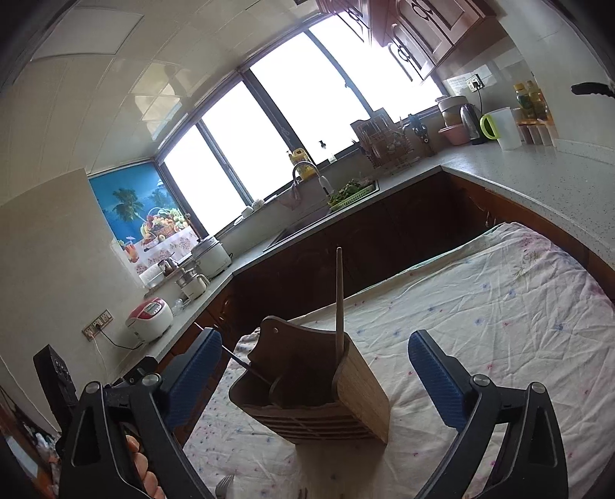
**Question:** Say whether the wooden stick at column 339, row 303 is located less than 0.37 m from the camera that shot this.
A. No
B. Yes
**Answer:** B

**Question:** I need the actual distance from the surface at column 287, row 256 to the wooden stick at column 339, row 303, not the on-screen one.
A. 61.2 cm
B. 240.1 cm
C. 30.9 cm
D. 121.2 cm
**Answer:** D

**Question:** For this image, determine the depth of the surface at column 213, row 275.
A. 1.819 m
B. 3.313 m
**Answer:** A

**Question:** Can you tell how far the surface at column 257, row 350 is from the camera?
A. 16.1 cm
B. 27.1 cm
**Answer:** B

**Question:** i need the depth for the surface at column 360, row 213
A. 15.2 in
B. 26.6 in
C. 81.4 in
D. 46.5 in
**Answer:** D

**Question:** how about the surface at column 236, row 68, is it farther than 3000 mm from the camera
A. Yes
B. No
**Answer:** B

